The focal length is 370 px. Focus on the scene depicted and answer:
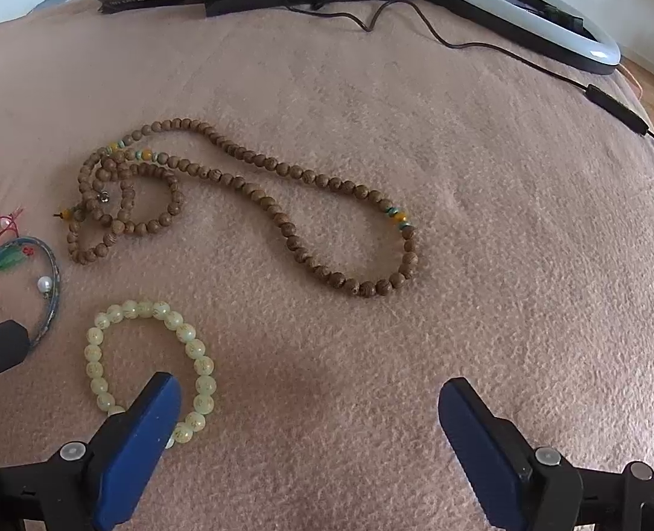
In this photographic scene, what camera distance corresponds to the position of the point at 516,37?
0.265 metres

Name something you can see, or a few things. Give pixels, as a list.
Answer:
- ring light (533,10)
- brown wooden bead necklace (252,190)
- pale yellow bead bracelet (150,369)

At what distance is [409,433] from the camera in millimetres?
128

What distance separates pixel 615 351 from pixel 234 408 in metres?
0.183

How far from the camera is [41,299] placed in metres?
0.143

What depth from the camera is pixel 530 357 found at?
0.142 metres

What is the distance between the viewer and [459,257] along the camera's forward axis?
161mm

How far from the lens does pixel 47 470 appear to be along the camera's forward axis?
0.179ft

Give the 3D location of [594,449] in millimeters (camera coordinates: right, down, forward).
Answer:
(126, 84, 122)

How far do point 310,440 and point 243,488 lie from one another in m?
0.031

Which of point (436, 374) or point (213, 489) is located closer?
point (213, 489)

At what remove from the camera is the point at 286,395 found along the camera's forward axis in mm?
132

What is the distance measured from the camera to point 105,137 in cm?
19.4

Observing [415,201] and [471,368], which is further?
[415,201]

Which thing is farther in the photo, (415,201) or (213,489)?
(415,201)

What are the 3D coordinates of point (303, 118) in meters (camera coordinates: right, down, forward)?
(-0.013, -0.084, 0.200)

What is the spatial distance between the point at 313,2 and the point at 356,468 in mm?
355

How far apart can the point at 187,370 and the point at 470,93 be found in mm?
238
